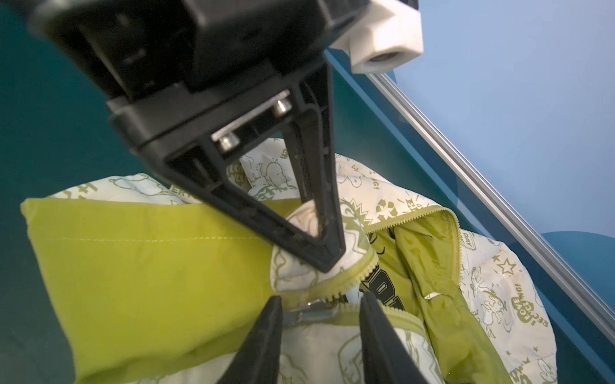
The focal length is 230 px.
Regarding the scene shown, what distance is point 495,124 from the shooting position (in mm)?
446

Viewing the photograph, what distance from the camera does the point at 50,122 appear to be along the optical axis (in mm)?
260

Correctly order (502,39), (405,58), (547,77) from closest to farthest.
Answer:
(405,58)
(547,77)
(502,39)

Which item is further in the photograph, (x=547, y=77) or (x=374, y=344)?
(x=547, y=77)

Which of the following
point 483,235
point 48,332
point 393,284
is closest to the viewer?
point 48,332

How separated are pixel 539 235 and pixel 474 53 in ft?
1.158

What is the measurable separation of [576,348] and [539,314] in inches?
7.42

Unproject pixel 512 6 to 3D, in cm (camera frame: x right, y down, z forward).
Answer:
(36.6, -31.0, 38.0)

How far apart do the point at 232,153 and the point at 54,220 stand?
0.391 ft

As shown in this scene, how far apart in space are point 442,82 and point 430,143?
13.1cm

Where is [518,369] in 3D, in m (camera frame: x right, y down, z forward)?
(0.303, 0.237, 0.340)

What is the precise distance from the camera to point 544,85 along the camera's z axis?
14.99 inches

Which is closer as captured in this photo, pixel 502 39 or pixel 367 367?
pixel 367 367

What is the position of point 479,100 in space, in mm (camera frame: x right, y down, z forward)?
(354, -177, 456)

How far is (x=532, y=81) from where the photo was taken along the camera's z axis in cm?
39.2

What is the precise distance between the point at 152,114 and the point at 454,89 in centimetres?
58.7

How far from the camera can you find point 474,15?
1.388 ft

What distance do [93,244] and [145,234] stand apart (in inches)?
0.89

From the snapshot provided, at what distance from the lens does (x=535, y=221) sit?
0.442 m

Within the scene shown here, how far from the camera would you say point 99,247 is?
126 millimetres

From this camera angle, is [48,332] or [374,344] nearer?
[374,344]

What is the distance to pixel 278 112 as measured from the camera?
2.99 inches

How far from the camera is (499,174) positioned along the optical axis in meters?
0.464
